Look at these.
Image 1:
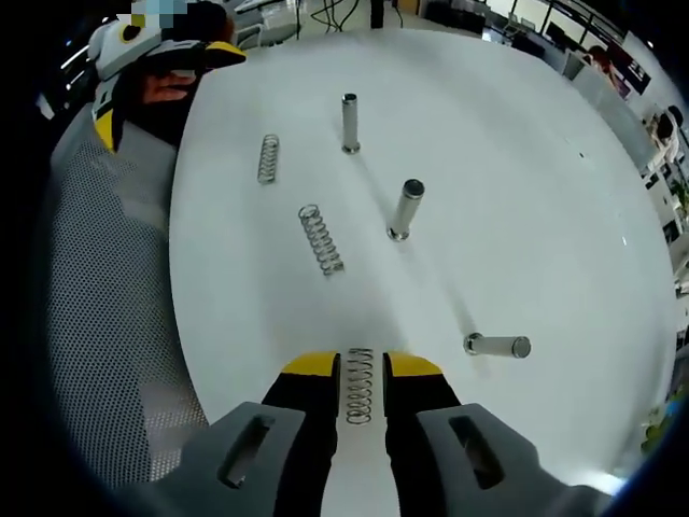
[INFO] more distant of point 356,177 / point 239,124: Point 239,124.
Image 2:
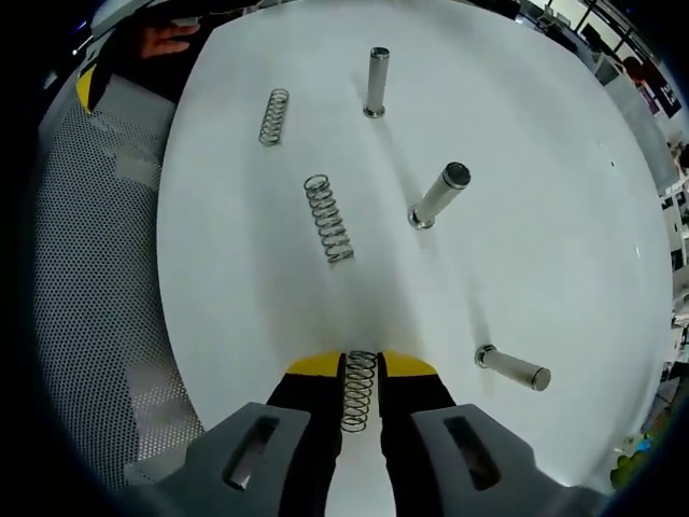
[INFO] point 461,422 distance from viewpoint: 2 inches.
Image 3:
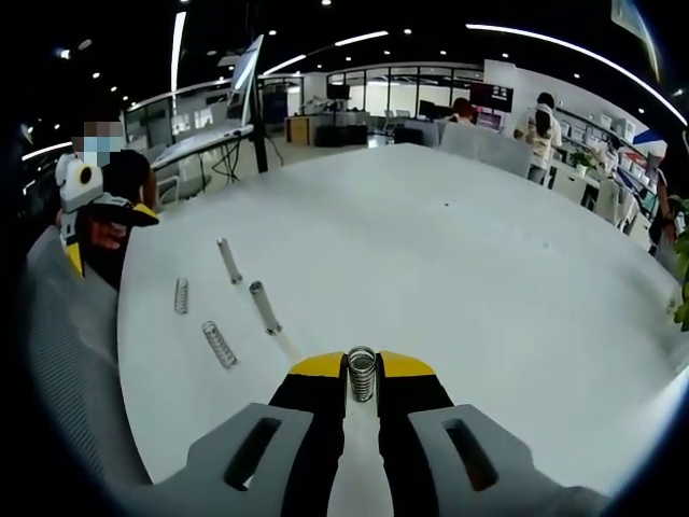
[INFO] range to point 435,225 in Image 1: 6 inches.
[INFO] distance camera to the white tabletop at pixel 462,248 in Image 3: 12 inches.
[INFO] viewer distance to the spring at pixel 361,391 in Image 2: 5 inches.
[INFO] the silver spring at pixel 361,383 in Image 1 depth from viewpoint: 5 inches.
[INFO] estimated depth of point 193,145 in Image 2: 6 inches.
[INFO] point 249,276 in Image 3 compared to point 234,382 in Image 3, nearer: Point 234,382 in Image 3.
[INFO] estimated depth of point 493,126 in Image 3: 99 inches.
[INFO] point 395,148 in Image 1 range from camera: 8 inches.
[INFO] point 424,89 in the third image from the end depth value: 9 inches.
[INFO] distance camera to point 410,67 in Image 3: 149 inches.
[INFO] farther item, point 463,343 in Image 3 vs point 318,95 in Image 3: Point 318,95 in Image 3.
